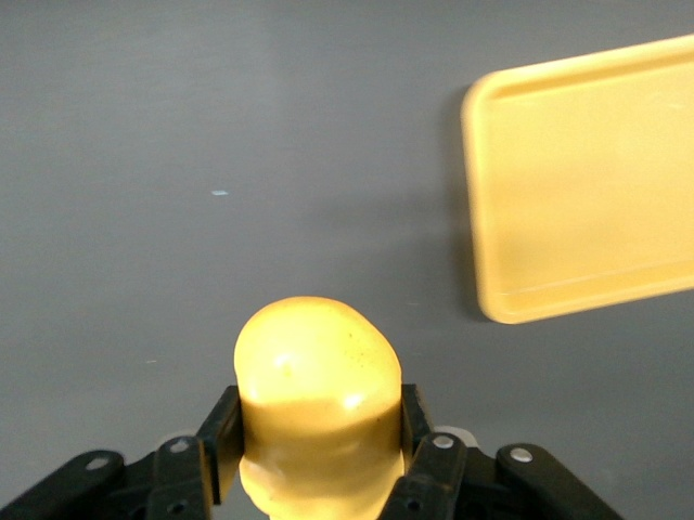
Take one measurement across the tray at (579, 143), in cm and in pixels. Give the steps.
Real span ≈ 26.2 cm
Edge pixels: (575, 58), (598, 306)
Apparent span = √((598 − 575)² + (306 − 58)²) = 249 px
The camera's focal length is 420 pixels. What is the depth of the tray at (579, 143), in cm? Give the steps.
Distance = focal length × real span / apparent span = 420 × 26.2 / 249 = 44.2 cm
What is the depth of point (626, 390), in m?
0.538
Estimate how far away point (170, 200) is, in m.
0.422
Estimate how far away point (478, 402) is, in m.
0.526
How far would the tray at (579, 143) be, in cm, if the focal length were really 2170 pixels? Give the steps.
Distance = focal length × real span / apparent span = 2170 × 26.2 / 249 = 228.3 cm
